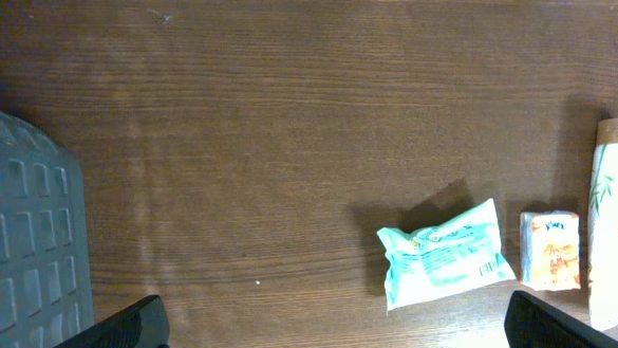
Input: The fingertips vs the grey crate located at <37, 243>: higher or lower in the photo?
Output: lower
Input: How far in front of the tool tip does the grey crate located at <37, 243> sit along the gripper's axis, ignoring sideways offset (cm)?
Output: 11.6cm
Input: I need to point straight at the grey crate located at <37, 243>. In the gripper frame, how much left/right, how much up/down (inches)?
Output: 7.9in to the left; 2.3in down
